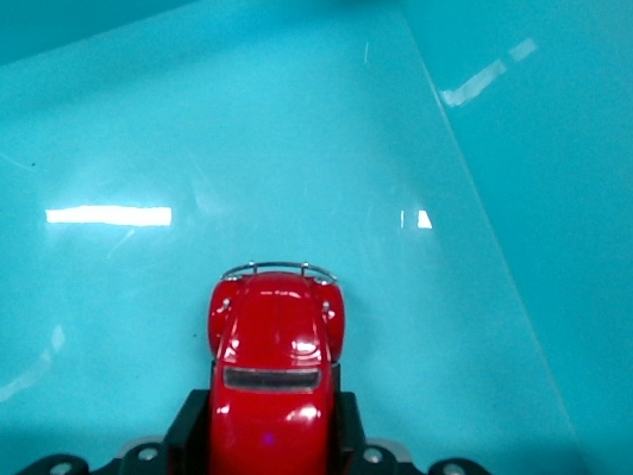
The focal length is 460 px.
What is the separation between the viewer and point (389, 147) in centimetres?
19.0

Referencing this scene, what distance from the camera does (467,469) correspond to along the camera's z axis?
0.348 feet

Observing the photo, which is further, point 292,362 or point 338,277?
point 338,277

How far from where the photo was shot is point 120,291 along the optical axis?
0.182m

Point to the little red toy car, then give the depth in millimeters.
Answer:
[273, 404], 130 millimeters

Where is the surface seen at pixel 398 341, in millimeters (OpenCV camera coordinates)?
(31, 40, 176)

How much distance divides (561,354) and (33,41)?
0.800ft

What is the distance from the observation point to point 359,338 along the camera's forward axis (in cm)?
17.6

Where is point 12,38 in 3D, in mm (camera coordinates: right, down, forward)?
(-127, -83, 191)

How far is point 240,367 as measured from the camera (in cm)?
13.6

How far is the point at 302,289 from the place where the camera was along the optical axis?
149 mm

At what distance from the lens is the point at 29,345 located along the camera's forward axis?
0.585ft

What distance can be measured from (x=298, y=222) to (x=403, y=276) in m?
0.047

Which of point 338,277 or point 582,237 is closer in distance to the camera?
point 582,237

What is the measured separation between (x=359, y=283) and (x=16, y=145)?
0.158 meters

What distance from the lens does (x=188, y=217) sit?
18.7 centimetres

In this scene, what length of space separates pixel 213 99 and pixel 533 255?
0.140 meters
